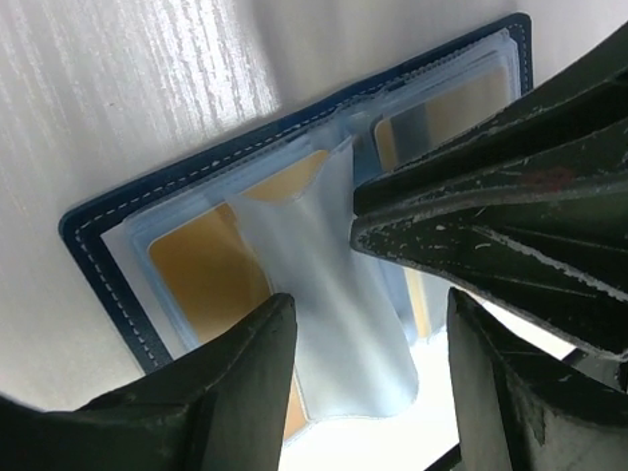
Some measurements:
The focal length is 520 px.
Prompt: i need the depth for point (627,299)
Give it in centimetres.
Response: 11.7 cm

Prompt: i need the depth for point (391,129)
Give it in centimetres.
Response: 15.9 cm

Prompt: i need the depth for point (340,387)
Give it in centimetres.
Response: 18.2 cm

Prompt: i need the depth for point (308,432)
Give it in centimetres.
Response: 19.1 cm

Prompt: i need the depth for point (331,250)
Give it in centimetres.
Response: 15.8 cm

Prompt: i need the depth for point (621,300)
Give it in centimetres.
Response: 11.9 cm

